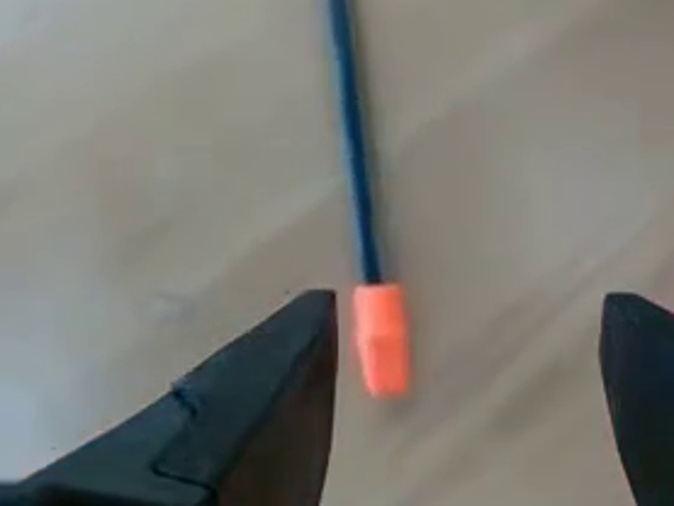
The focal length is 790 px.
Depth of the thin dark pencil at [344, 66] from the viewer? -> ~18.6 cm
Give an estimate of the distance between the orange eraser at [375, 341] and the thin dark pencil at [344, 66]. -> ~6.5 cm
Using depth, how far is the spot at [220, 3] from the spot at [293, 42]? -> ~1.9 cm
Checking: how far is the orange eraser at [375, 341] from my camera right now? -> ~18.3 cm
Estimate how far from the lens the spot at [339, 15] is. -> ~18.6 cm
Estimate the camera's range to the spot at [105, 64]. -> ~18.2 cm
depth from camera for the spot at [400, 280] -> ~18.6 cm
